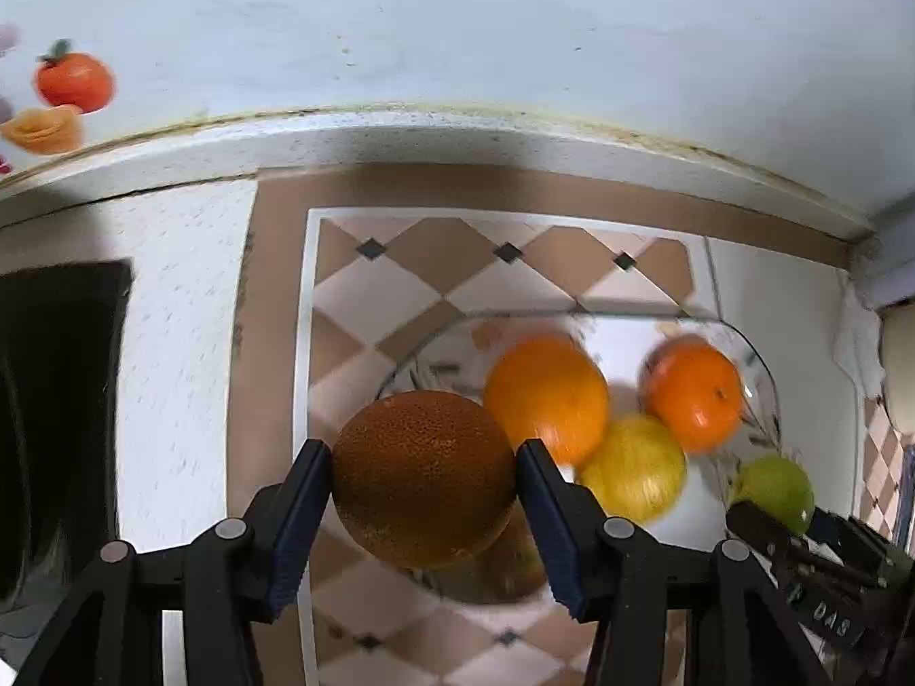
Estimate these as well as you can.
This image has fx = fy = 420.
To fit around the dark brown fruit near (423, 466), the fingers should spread 4.9 centimetres.
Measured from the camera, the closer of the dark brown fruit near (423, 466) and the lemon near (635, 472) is the dark brown fruit.
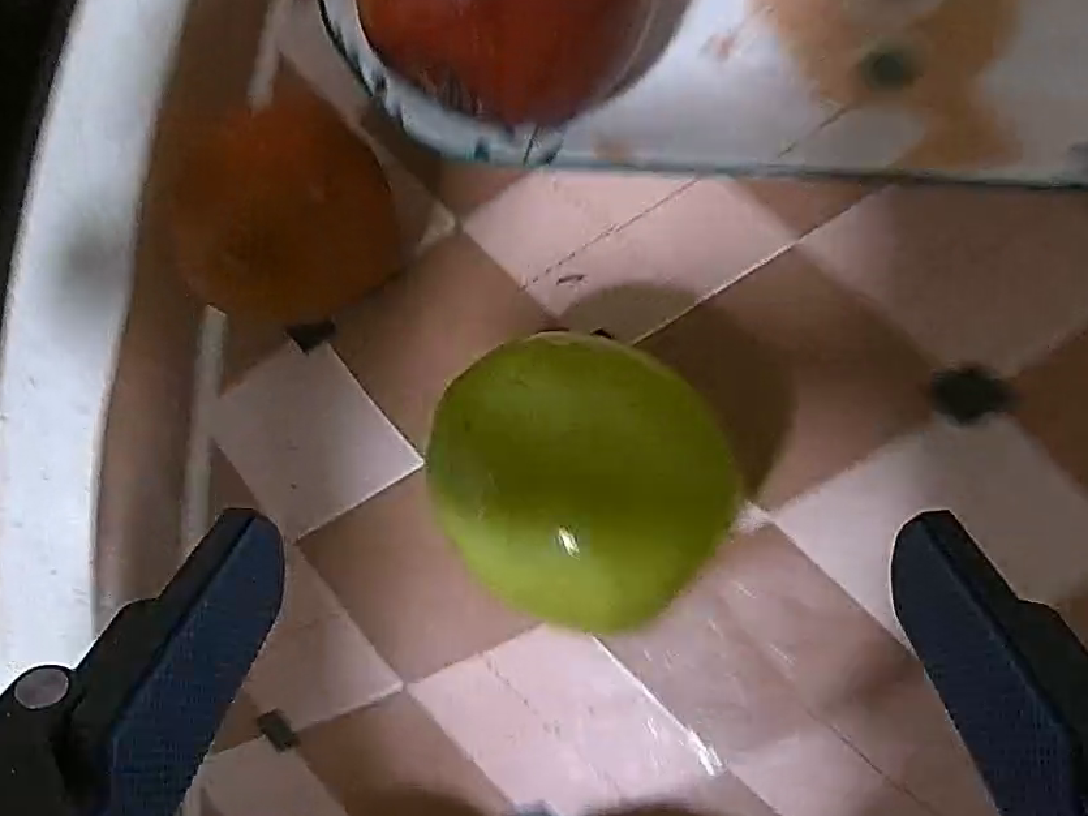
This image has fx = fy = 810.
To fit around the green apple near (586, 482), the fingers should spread 5.5 centimetres.
